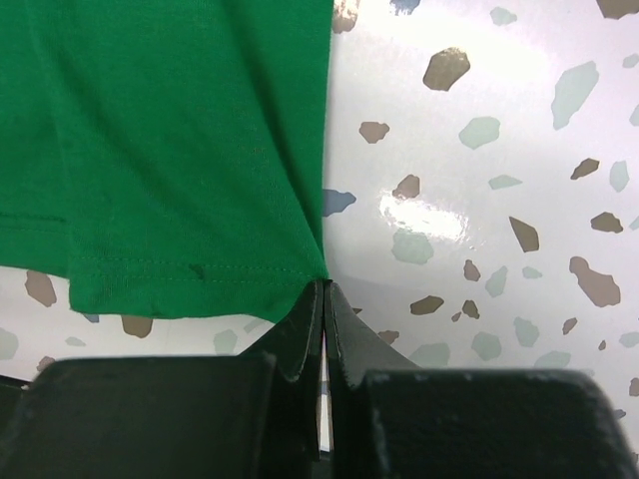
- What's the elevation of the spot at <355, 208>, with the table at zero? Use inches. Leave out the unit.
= 0.0
